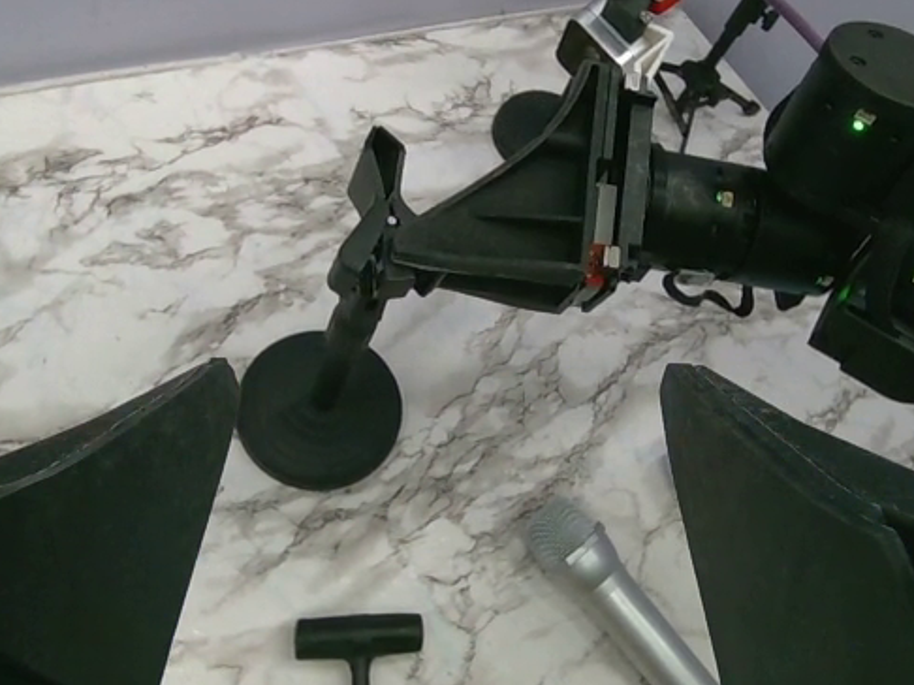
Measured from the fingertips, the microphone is 34.1 cm away.
